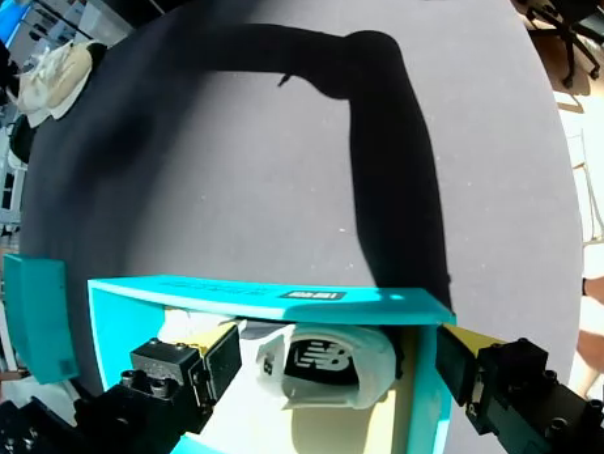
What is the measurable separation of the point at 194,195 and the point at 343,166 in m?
0.22

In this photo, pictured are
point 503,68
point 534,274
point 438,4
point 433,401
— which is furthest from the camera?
point 438,4

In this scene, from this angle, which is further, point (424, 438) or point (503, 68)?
point (503, 68)

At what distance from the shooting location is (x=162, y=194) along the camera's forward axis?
1.325ft

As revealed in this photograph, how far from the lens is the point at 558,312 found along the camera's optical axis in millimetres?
223

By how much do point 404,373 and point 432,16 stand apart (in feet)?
1.70

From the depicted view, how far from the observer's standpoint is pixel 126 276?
16.39 inches

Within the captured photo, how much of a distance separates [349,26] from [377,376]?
0.46m

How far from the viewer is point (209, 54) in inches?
16.44

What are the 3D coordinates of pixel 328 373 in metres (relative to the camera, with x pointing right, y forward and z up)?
(0.023, 0.251, -0.148)

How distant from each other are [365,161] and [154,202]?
0.33m

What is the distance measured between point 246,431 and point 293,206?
1.082 ft

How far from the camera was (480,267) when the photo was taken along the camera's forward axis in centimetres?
26.5

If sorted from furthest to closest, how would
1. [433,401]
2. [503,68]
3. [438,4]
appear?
[438,4]
[503,68]
[433,401]

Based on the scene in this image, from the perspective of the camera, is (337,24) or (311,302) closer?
(311,302)

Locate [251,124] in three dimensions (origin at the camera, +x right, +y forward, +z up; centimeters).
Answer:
(-7.4, 36.8, 14.2)

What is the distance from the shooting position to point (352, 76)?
333 millimetres

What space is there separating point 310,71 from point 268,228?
0.23 metres

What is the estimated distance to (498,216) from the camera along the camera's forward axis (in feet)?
0.86

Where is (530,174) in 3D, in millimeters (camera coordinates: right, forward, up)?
(281, 253, 66)

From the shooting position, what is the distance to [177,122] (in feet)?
1.36

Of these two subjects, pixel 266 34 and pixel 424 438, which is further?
pixel 266 34

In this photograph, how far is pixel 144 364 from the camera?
0.06 metres
